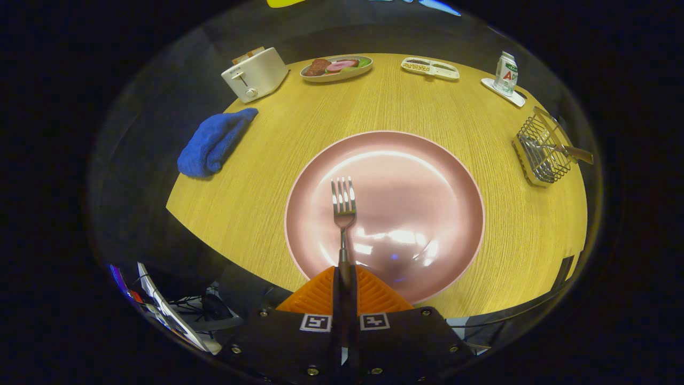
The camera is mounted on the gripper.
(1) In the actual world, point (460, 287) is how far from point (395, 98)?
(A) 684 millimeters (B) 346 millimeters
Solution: B
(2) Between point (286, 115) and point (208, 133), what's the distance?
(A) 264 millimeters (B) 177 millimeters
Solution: B
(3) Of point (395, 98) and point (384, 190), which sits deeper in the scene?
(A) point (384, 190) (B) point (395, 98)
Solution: B
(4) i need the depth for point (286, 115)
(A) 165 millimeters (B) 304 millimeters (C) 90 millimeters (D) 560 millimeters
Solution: B
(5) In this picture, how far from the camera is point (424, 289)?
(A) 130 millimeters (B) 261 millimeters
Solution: A
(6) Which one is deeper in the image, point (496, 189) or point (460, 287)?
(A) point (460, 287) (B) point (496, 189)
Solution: B
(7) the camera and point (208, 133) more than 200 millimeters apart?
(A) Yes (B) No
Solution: A
